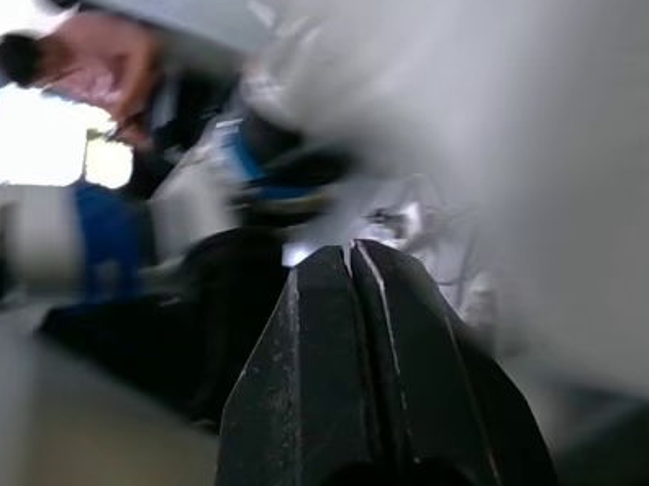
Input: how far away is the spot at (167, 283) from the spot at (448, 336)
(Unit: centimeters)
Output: Looks like 27.7 centimeters.
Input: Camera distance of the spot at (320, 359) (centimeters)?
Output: Depth: 7.0 centimeters.
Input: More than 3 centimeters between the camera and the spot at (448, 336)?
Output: yep
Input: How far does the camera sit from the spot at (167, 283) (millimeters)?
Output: I'd say 332 millimeters.
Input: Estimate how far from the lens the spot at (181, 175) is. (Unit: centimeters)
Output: Its depth is about 33.3 centimeters.
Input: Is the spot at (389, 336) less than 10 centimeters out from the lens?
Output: yep
